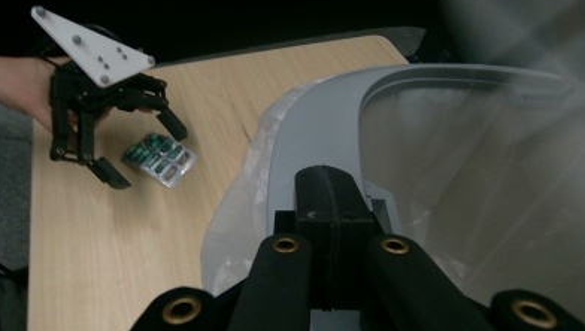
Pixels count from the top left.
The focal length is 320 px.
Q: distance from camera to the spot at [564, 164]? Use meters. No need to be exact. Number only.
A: 0.18
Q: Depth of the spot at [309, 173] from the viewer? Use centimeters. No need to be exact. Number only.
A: 10
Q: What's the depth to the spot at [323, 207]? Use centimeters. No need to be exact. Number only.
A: 8
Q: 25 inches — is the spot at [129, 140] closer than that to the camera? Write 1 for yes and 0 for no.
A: 1
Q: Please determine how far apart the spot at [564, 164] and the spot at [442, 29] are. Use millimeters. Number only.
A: 1549
